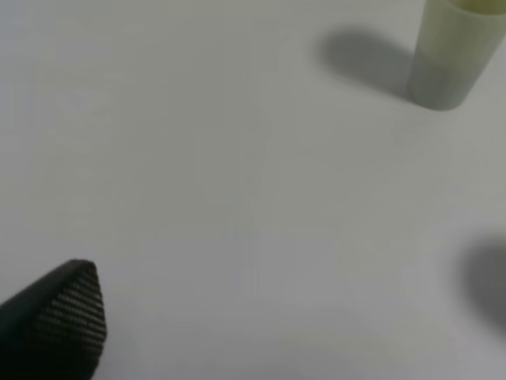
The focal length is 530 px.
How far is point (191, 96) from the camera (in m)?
0.404
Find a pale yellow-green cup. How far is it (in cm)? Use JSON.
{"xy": [462, 36], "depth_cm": 33.5}
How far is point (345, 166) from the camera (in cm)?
36.4
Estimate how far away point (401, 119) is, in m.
0.395
